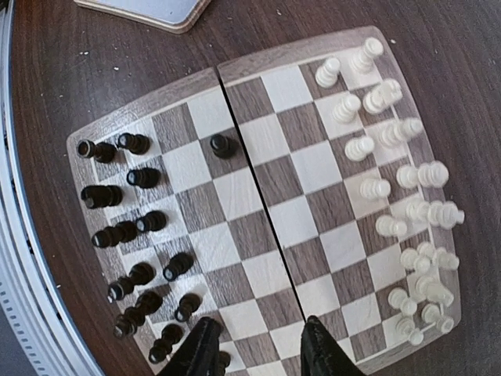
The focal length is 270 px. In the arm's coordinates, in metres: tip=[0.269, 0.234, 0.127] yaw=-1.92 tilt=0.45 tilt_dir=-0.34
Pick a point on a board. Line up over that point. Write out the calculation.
Board: pixel (263, 274)
Where the gripper would land: (259, 268)
Error right in the image: about 0.003 m
Error up in the image: about -0.005 m
Image right, in the arm's axes = (cos(yaw), sin(yaw)) = (cos(-1.92), sin(-1.92)) = (-0.342, -0.940)
Image up, in the arm's axes = (-sin(yaw), cos(yaw)) = (0.940, -0.342)
Move = error right * image right + error up * image up = 0.003 * (-0.342, -0.940) + (-0.005) * (0.940, -0.342) = (-0.006, -0.001) m
Target = tip + move = (0.269, 0.234) + (-0.006, -0.001) = (0.263, 0.233) m
Length of the move = sqrt((-0.006)^2 + (-0.001)^2) = 0.006 m
Lined up before moving (within 0.02 m)? 0.006 < 0.02, so yes
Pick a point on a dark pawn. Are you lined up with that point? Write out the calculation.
Dark pawn: pixel (142, 273)
Where the gripper would land: (259, 268)
Error right in the image: about -0.085 m
Error up in the image: about -0.004 m
Image right, in the arm's axes = (cos(yaw), sin(yaw)) = (cos(-1.92), sin(-1.92)) = (-0.342, -0.940)
Image up, in the arm's axes = (-sin(yaw), cos(yaw)) = (0.940, -0.342)
Move = error right * image right + error up * image up = -0.085 * (-0.342, -0.940) + (-0.004) * (0.940, -0.342) = (0.025, 0.081) m
Target = tip + move = (0.269, 0.234) + (0.025, 0.081) = (0.294, 0.315) m
Length of the move = sqrt(0.025^2 + 0.081^2) = 0.085 m
Lined up (within 0.02 m)? 0.085 >= 0.02, so no
